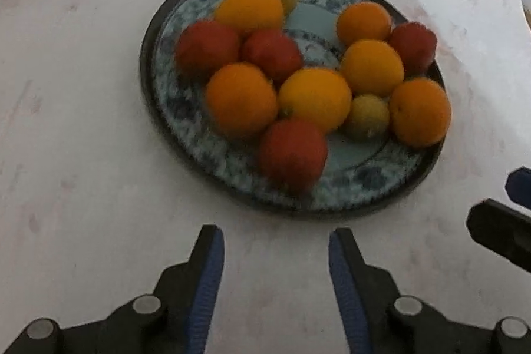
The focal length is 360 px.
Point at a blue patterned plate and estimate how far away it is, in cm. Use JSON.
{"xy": [365, 176], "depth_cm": 17.9}
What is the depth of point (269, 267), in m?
0.158
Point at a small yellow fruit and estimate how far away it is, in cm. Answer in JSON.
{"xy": [368, 120], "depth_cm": 17.5}
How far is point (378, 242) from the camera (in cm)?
17.3
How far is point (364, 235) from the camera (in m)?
0.173
